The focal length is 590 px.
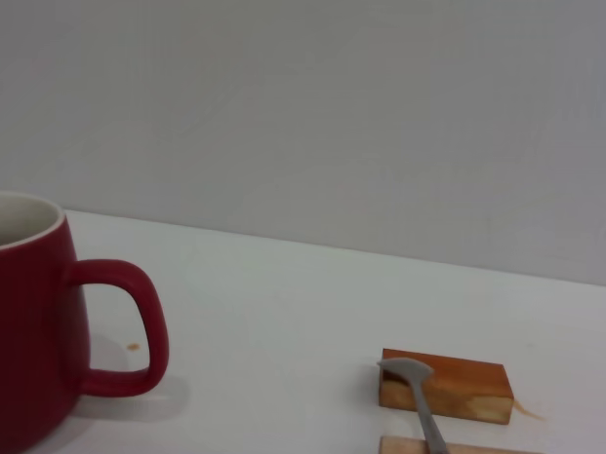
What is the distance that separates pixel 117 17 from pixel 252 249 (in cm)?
19.5

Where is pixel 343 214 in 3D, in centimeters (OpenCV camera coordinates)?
(3.2, -1.0, 45.9)

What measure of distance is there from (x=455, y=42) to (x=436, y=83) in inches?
1.12

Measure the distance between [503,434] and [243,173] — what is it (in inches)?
10.71

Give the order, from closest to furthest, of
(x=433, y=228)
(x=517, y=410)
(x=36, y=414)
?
(x=36, y=414)
(x=517, y=410)
(x=433, y=228)

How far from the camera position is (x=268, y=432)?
0.258 metres

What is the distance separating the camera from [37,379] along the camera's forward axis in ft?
0.730

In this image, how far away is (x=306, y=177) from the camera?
452 mm

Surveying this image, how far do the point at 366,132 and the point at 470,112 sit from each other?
7.3 centimetres

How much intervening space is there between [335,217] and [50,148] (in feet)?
0.782

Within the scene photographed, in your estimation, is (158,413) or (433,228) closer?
(158,413)

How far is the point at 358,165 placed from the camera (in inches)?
17.32

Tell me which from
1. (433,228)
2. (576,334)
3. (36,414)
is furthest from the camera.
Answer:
(433,228)

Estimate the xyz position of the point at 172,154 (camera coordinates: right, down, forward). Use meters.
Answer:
(-0.103, -0.057, 0.467)

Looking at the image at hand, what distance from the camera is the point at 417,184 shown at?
0.437m

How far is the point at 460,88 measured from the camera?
405 mm

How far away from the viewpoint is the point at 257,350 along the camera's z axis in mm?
320

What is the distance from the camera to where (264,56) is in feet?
1.384

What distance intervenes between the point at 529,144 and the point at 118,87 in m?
0.303

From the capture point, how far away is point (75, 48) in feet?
1.469

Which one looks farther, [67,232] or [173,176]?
[173,176]

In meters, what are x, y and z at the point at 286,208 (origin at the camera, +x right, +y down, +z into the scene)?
(-0.013, -0.015, 0.466)
